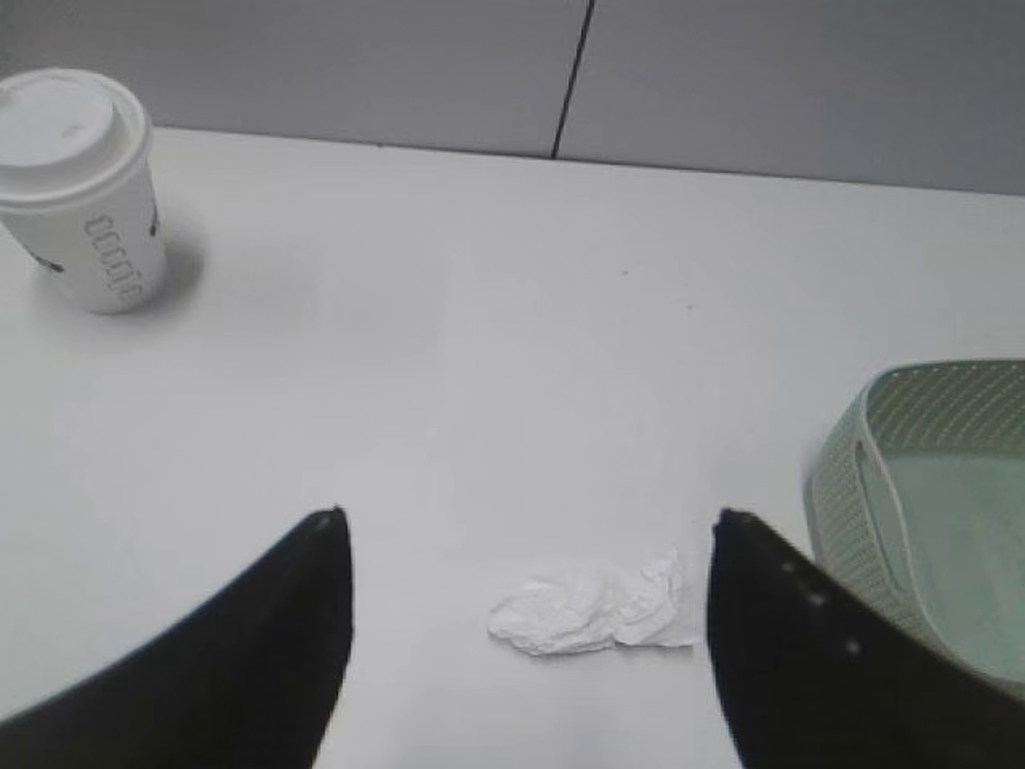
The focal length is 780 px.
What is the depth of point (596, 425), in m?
0.468
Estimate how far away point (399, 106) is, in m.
0.536
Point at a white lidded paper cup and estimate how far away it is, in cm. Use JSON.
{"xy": [84, 189], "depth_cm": 36.4}
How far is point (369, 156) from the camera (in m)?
0.559
